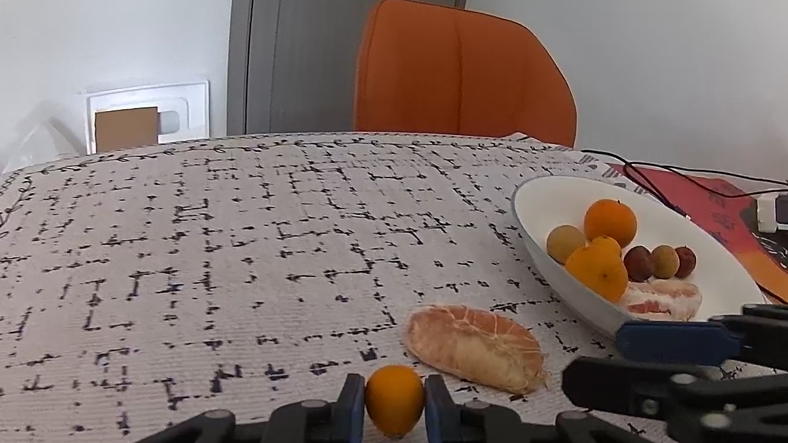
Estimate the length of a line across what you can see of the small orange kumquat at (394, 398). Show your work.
Actual size ≈ 2.5 cm
Opposite edges: (394, 364), (394, 437)
Size in the image = 437 - 364 = 73 px
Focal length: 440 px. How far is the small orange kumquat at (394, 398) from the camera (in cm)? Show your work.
Distance from the camera = focal length × actual size / size in the image = 440 × 2.5 / 73 = 15.1 cm
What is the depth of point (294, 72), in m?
1.452
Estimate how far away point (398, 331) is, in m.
0.219
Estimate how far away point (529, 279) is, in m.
0.275
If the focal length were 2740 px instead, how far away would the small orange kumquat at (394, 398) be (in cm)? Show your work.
Distance from the camera = focal length × actual size / size in the image = 2740 × 2.5 / 73 = 93.8 cm
